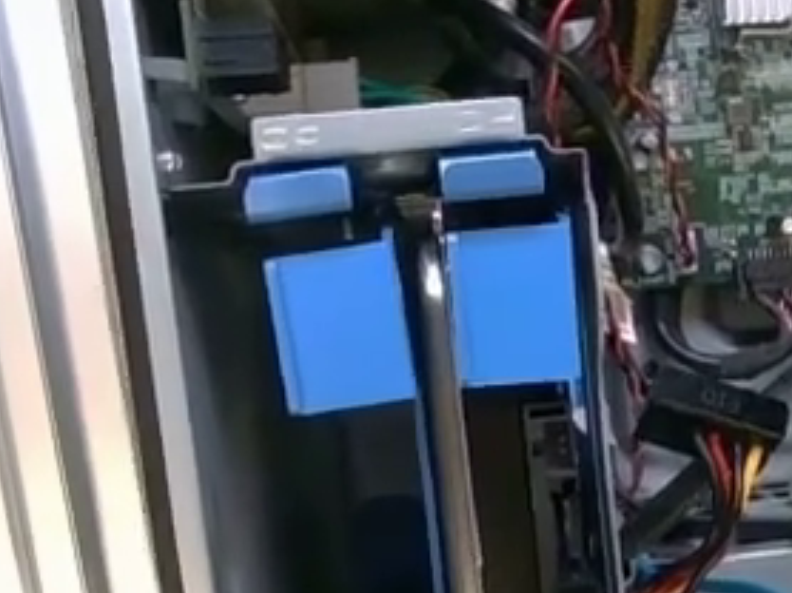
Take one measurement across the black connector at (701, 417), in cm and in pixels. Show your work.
True size ≈ 2.2 cm
Edges: (650, 402), (778, 441)
Size in pixels = √((778 − 650)² + (441 − 402)²) = 134 px
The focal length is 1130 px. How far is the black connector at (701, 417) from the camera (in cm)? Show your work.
Depth = focal length × true size / size in pixels = 1130 × 2.2 / 134 = 18.6 cm
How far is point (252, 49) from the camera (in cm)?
19.6
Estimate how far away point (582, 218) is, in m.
0.19
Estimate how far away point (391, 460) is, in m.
0.34
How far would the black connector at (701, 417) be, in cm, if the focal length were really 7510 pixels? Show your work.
Depth = focal length × true size / size in pixels = 7510 × 2.2 / 134 = 123.3 cm
